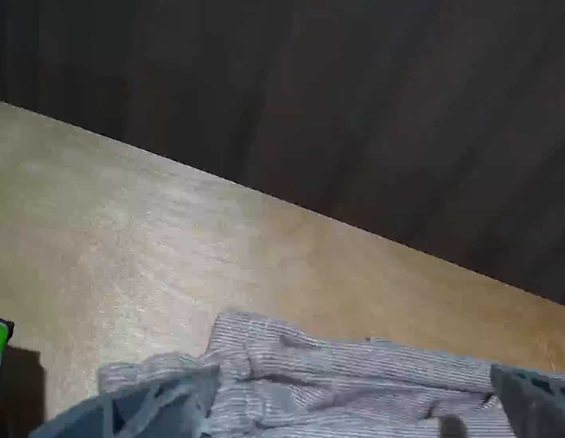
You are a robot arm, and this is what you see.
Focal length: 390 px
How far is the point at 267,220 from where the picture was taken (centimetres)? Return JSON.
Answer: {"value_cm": 25.0}
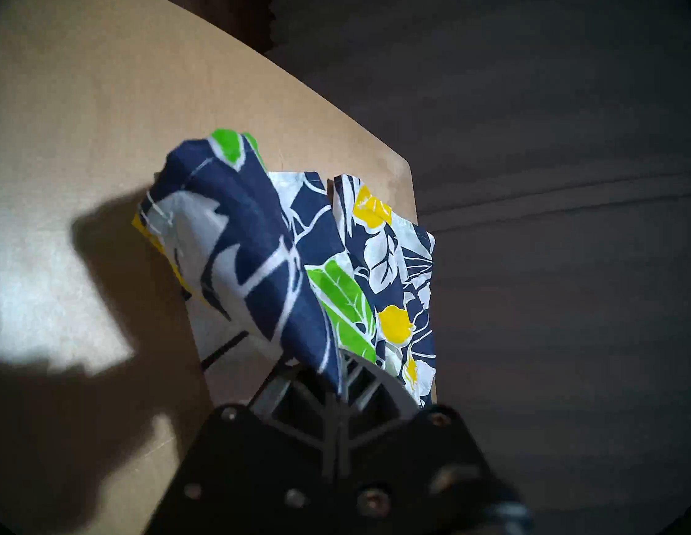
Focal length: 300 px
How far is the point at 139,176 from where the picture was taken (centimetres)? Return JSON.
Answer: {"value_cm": 13.9}
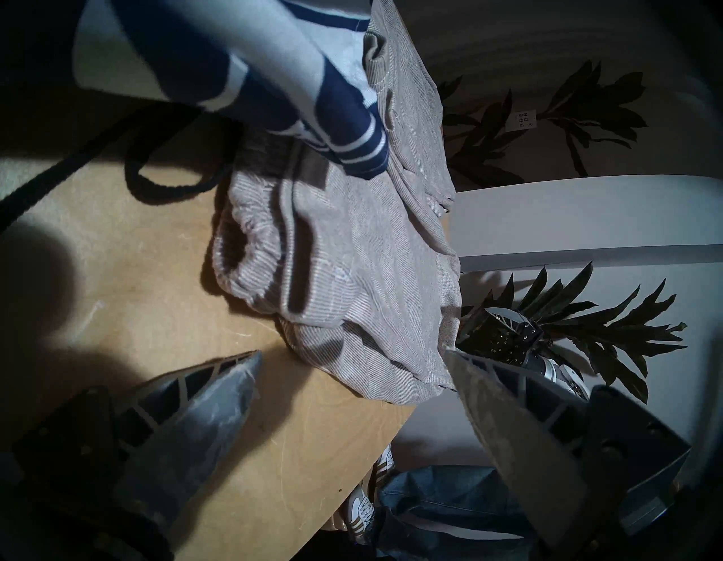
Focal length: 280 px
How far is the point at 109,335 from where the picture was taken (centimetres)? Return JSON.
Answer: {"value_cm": 6.8}
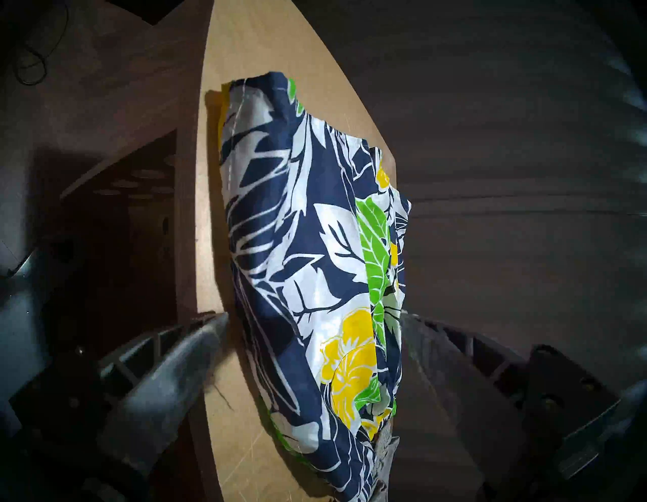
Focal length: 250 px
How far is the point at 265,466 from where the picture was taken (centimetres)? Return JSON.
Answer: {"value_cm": 15.3}
